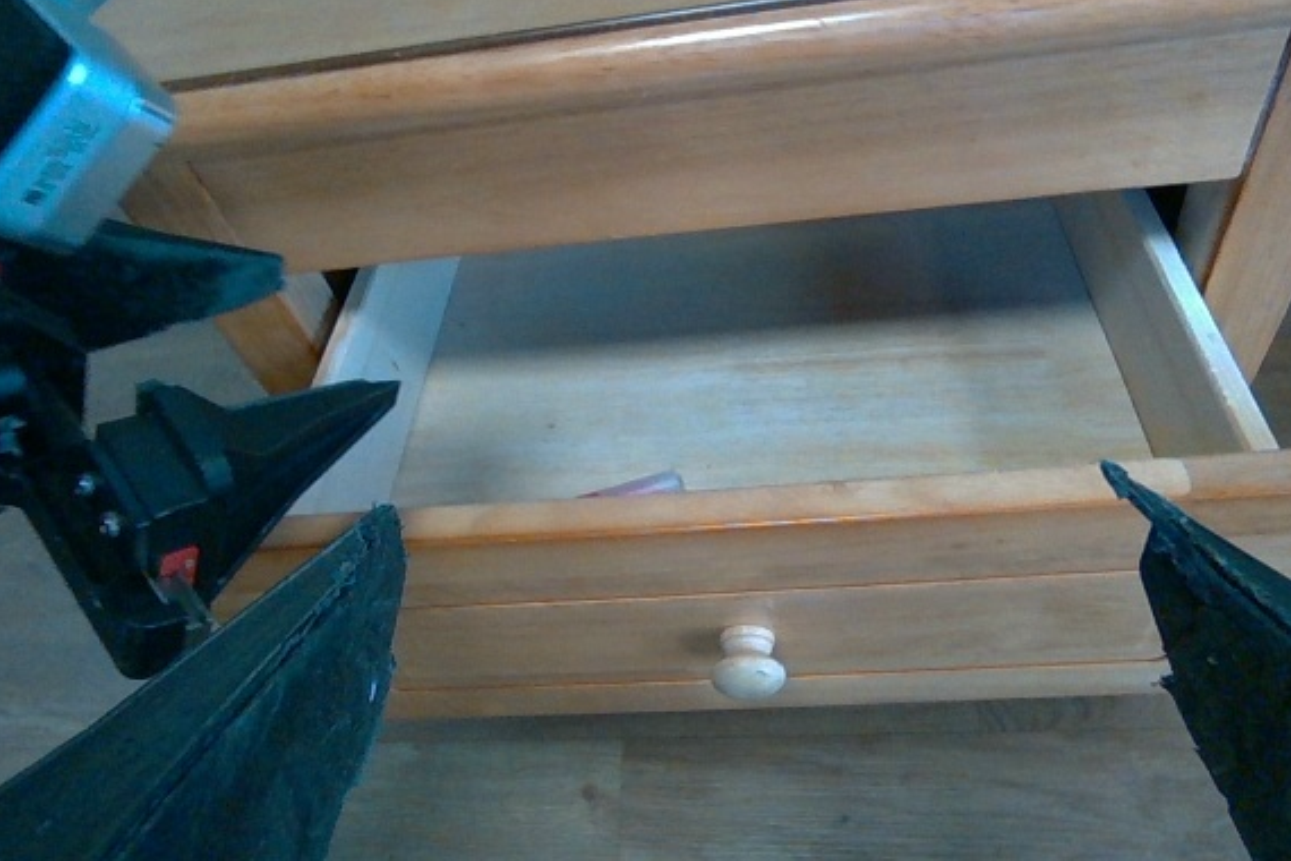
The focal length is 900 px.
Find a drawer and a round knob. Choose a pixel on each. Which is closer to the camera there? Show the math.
Drawer: pixel (888, 397), depth ≈ 41.9 cm
Round knob: pixel (748, 674), depth ≈ 29.4 cm
Comparison: 29.4 < 41.9
Closer to the camera: round knob
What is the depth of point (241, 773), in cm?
6.9
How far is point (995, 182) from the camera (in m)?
0.321
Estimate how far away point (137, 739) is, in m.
0.065
